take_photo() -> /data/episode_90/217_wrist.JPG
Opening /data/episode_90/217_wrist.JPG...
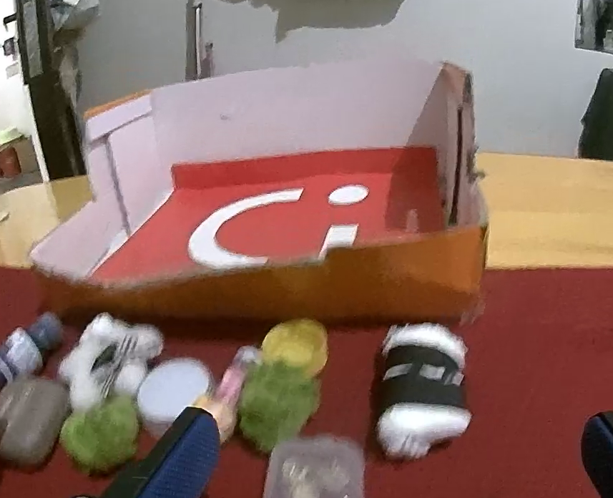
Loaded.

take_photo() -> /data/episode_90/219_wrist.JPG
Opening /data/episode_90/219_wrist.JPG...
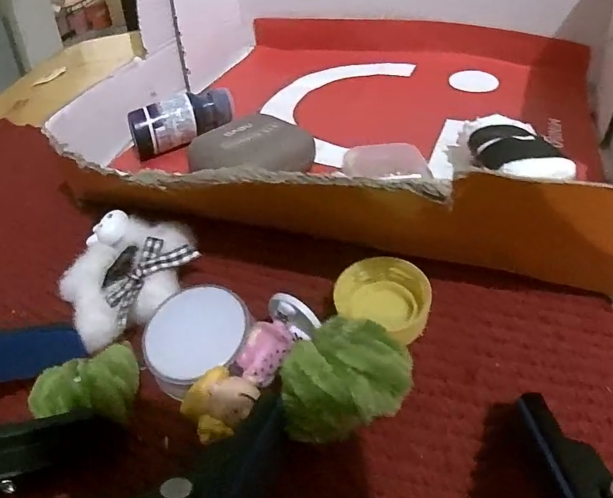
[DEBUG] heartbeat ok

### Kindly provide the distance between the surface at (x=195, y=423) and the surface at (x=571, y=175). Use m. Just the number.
0.154

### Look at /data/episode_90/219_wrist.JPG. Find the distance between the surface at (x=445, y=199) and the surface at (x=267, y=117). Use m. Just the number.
0.123

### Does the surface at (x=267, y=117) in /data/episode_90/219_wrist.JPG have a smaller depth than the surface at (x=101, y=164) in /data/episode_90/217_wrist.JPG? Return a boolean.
true

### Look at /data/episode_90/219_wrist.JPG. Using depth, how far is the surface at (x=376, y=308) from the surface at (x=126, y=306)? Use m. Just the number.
0.089

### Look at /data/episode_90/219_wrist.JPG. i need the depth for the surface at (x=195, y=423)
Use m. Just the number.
0.125

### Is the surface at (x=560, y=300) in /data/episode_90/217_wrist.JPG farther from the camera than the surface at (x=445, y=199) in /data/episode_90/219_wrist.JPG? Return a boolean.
true

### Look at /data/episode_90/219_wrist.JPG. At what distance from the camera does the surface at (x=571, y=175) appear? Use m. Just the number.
0.139

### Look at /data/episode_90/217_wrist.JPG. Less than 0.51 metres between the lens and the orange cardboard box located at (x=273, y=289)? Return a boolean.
true

